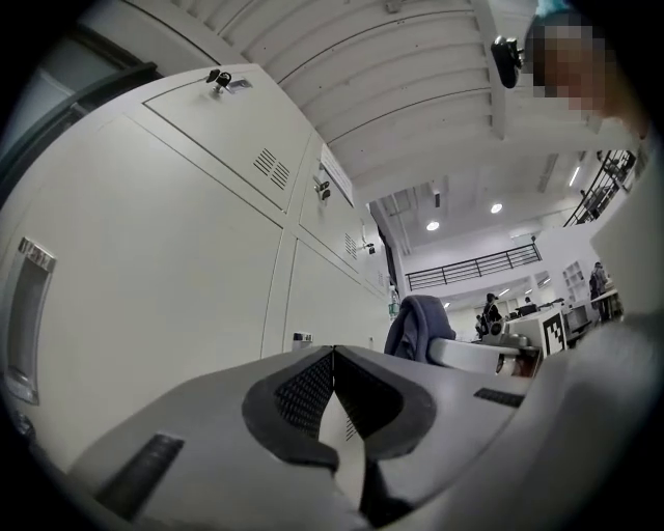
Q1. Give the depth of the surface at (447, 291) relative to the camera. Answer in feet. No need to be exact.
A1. 17 feet, roughly.

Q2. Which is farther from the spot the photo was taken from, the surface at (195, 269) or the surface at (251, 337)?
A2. The surface at (251, 337).

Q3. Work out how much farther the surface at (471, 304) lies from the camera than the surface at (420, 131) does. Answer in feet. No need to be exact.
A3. I'd say 14 feet.

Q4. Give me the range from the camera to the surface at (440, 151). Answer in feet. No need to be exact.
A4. That's 4 feet.

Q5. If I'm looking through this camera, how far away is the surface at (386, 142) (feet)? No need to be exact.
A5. Estimated at 4 feet.

